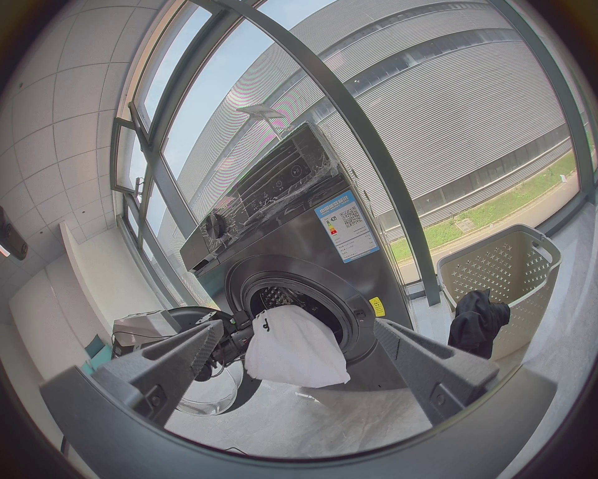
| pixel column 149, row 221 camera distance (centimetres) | 223.7 |
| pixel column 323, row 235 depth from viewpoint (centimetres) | 27.8 |
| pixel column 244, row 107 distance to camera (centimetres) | 76.0 |
